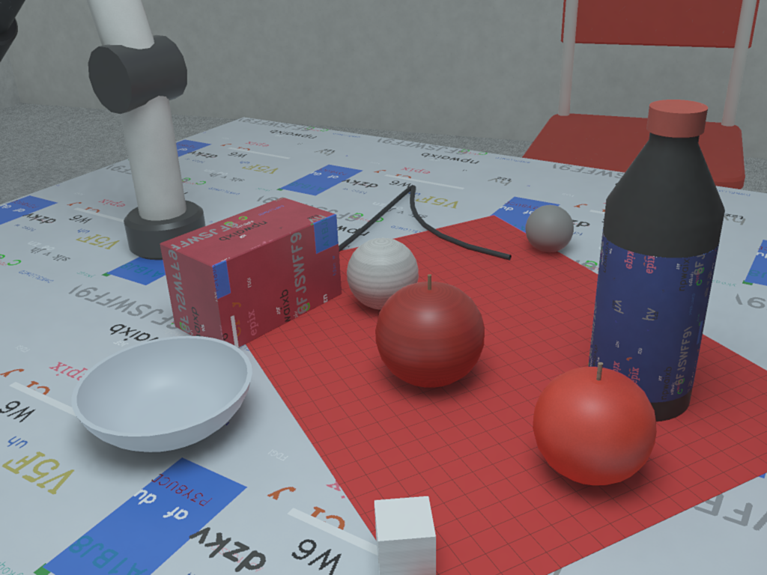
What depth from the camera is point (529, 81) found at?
317.0 cm

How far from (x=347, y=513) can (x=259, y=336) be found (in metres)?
0.201

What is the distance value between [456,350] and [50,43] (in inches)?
163.11

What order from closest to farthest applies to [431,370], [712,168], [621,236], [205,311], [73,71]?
1. [621,236]
2. [431,370]
3. [205,311]
4. [712,168]
5. [73,71]

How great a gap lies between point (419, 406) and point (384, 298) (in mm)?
114

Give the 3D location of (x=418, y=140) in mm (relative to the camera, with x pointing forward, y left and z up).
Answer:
(3347, -152, 644)

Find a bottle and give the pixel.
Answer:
(659, 260)

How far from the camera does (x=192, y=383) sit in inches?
20.29

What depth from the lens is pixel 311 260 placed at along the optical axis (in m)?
0.597

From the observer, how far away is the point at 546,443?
16.15 inches

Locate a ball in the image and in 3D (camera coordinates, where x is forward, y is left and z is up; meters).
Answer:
(380, 271), at (0.576, 0.002, 0.012)

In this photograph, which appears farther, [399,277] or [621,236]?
[399,277]

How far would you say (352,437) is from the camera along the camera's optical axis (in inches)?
18.46

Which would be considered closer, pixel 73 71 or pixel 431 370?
pixel 431 370

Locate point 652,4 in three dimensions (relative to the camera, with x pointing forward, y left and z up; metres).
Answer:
(1.735, -0.610, 0.642)

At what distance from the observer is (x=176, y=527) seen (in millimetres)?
408

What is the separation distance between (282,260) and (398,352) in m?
0.139

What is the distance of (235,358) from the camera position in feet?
1.654

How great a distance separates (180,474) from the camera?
44.5 centimetres
